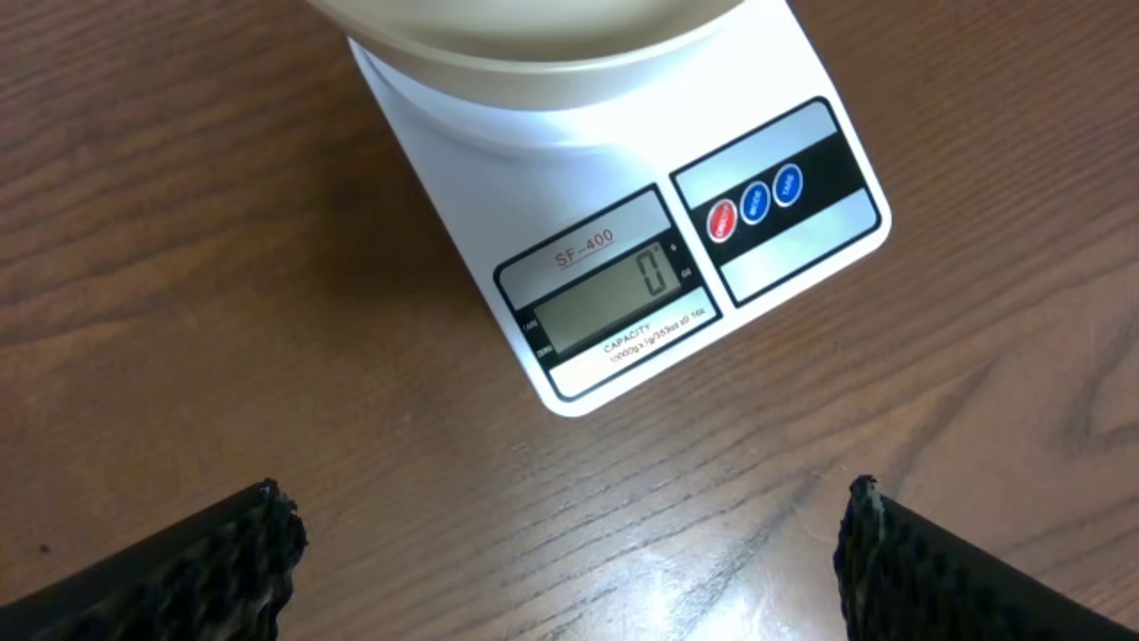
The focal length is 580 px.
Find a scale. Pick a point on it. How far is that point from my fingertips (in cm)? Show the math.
Where the fingertips would meet: at (568, 526), depth: about 9.5 cm
Scale: at (650, 210), depth: about 21.1 cm
Ahead = object depth - fingertip depth = 21.1 - 9.5 = 11.6 cm
Right of the fingertips: about 2.9 cm
Down from the fingertips: about -7.4 cm
Distance = sqrt(ahead^2 + right^2 + down^2) = sqrt(11.6^2 + 2.9^2 + (-7.4)^2) = 14.1 cm
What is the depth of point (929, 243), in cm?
23.7
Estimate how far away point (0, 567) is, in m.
0.211
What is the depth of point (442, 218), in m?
0.205
